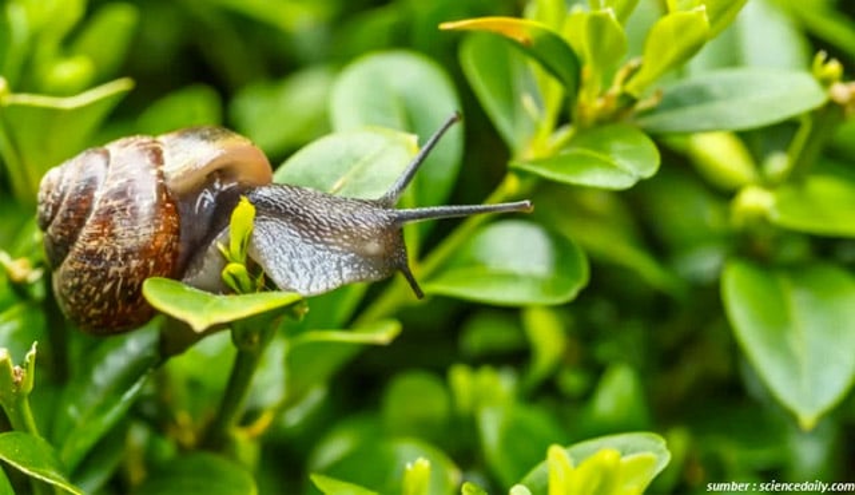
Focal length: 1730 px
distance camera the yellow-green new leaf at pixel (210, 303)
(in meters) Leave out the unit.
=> 0.177
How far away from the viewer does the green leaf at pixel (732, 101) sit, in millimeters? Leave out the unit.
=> 219
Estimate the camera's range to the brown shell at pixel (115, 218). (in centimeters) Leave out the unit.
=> 20.0
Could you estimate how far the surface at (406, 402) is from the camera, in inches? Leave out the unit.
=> 9.5
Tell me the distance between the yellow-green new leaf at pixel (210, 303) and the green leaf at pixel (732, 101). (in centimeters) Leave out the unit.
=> 7.8
